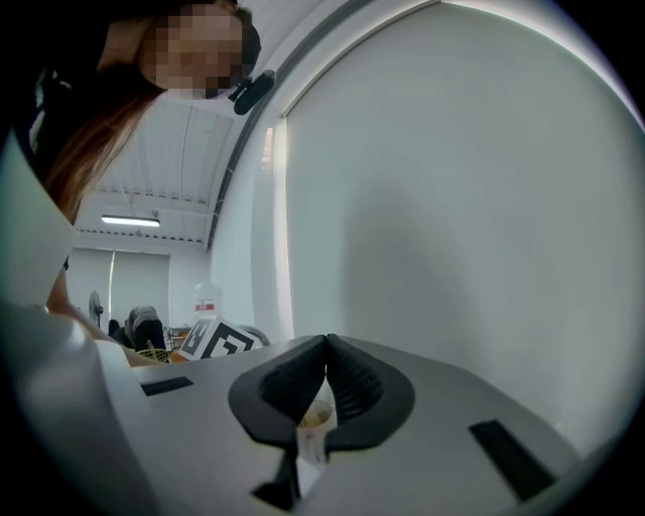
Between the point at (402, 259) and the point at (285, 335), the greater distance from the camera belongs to the point at (285, 335).
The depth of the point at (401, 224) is 336 millimeters.
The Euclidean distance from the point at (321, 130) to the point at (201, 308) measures 1796 millimeters.
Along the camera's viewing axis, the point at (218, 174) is 1664 millimeters out.
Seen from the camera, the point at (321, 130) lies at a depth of 622 millimeters.
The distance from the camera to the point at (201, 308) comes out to 1247 millimeters.
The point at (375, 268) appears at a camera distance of 379 millimeters.
